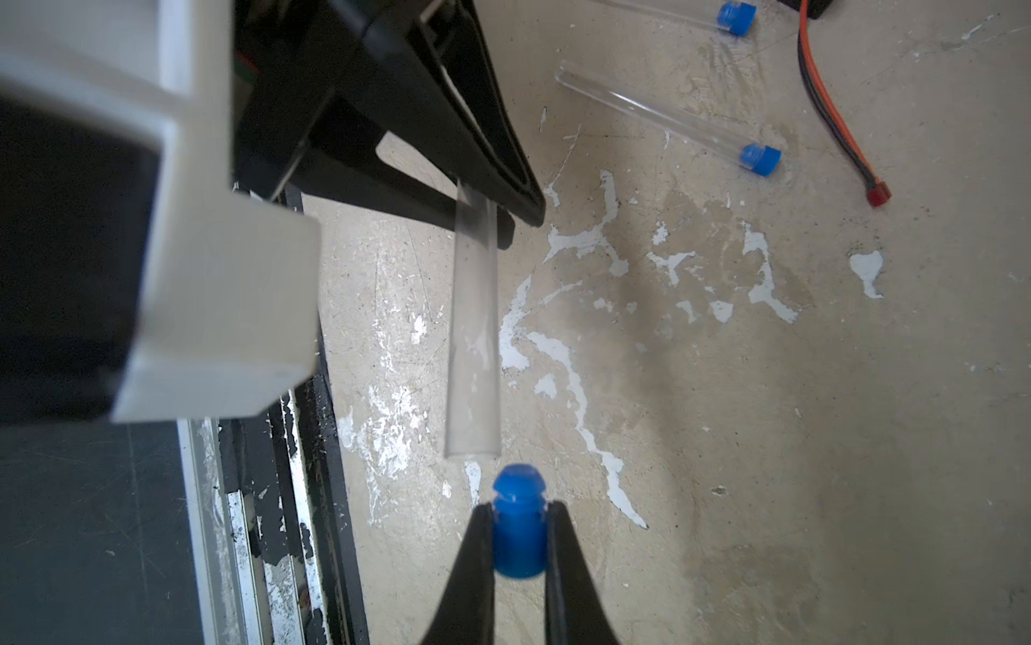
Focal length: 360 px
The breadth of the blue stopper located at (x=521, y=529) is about 1.2 centimeters.
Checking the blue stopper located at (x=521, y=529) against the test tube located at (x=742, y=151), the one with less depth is the blue stopper.
